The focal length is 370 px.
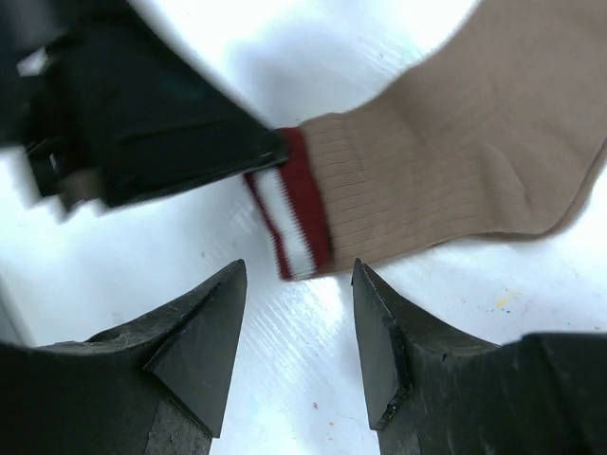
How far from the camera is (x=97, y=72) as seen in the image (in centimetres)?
11.6

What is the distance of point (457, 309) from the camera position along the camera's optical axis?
167 mm

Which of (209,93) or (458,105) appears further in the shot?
(458,105)

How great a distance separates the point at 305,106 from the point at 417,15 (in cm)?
7.2

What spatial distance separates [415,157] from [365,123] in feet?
0.10

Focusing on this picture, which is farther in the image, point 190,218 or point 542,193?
point 190,218

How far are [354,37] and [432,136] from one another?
0.233 ft

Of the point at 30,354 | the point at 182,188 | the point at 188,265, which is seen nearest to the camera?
the point at 30,354

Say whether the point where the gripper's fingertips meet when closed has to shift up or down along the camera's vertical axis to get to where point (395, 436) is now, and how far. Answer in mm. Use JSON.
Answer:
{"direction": "down", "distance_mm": 25}

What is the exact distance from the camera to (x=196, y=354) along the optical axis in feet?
0.29

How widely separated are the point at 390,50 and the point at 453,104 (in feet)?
0.15

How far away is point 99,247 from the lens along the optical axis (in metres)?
0.27

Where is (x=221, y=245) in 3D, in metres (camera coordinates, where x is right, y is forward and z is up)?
(-0.054, 0.225, -0.012)

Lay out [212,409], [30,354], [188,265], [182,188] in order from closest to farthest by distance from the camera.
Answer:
[30,354]
[212,409]
[182,188]
[188,265]

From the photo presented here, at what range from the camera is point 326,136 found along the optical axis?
18.7 centimetres

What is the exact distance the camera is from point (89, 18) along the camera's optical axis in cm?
11.5

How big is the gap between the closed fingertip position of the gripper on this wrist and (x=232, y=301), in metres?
0.03

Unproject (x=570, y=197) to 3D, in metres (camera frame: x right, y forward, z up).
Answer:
(0.107, 0.152, 0.012)

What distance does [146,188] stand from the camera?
5.09 inches

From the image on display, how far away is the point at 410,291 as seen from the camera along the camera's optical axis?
176 millimetres

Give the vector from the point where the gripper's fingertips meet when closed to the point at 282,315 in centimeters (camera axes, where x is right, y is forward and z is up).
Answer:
(-1.1, 5.5, -3.0)

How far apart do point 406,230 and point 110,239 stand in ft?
0.69

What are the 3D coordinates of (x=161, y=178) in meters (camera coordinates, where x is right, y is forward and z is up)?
(-0.054, 0.133, 0.017)

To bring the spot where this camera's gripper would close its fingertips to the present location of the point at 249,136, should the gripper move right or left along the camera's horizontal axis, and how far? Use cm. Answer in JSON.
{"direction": "left", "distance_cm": 2.2}

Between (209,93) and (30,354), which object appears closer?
(30,354)

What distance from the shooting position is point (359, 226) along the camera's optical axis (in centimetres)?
18.1

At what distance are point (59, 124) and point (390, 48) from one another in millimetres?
153
